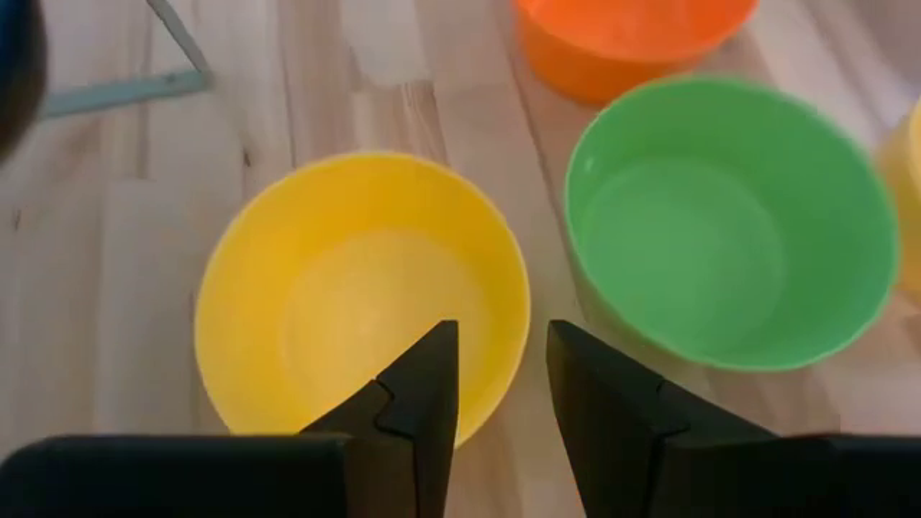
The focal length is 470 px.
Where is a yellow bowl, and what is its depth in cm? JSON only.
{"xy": [369, 252], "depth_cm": 21.7}
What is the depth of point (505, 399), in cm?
19.7
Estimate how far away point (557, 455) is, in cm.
18.9
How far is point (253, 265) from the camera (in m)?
0.19
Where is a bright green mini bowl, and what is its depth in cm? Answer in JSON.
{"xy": [730, 216], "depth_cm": 21.1}
